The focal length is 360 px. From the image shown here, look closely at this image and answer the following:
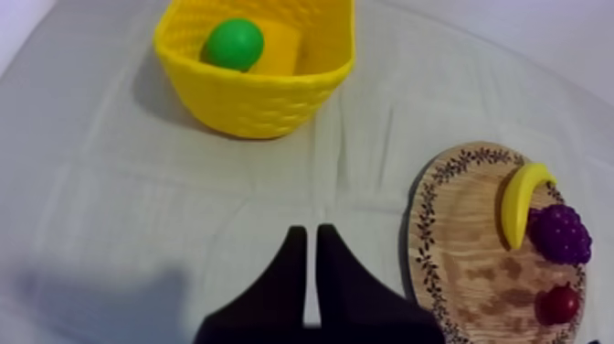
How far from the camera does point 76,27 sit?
424 millimetres

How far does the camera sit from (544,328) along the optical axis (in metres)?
0.342

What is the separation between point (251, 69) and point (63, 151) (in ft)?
0.831

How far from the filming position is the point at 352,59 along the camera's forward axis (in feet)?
1.040

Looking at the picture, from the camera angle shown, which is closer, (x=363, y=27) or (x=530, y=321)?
(x=530, y=321)

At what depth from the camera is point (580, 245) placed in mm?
361

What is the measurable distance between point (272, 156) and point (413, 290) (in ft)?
0.685

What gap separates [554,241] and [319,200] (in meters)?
0.317

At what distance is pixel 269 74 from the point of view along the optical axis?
431 millimetres

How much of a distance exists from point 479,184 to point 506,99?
213mm

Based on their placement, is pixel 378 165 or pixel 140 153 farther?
pixel 378 165

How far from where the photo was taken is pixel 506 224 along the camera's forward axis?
0.390 metres

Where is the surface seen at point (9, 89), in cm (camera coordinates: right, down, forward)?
(-41.9, -12.1, 35.6)

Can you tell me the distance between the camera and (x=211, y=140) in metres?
0.385

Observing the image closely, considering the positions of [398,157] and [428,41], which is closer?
[398,157]

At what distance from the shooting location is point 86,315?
269 mm

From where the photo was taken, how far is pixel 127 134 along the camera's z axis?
14.37 inches

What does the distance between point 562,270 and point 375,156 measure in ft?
1.052

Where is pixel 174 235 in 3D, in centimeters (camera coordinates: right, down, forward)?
(-13.0, 6.0, 32.7)

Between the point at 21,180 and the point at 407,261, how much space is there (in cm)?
44.7

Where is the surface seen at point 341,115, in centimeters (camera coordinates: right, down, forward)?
(4.3, -7.3, 43.6)
